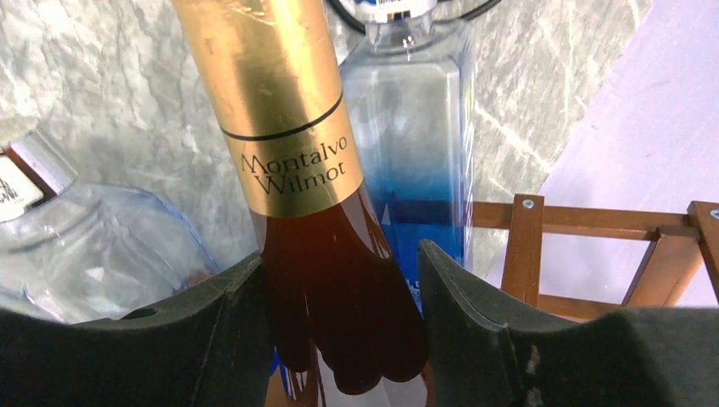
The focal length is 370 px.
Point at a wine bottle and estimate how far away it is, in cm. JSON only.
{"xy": [314, 213], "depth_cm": 9.8}
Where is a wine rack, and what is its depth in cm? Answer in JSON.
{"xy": [526, 246], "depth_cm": 22.4}
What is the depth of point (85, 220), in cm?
13.3
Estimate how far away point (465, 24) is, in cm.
16.7
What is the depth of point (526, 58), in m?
0.294
